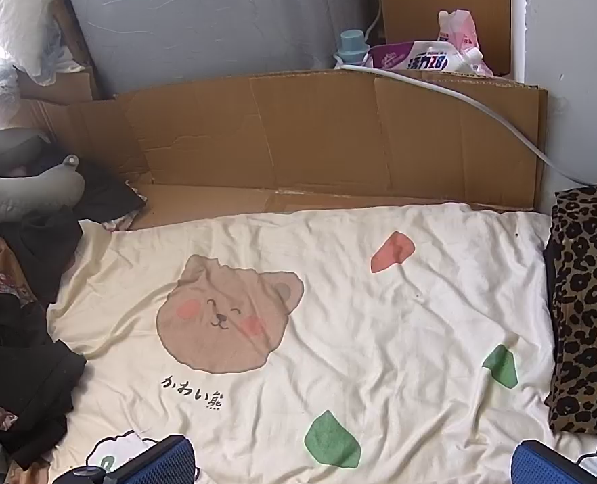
1. Depth to the spot at (x=574, y=147), please. In centimeters, please.
Roughly 61.9 centimeters.
2. Need depth of the spot at (x=267, y=363) from the camera. In centimeters, please.
Roughly 60.4 centimeters.
3. Please estimate how far the spot at (x=410, y=26) lies from the spot at (x=108, y=128). In centimeters, please.
Roughly 60.5 centimeters.
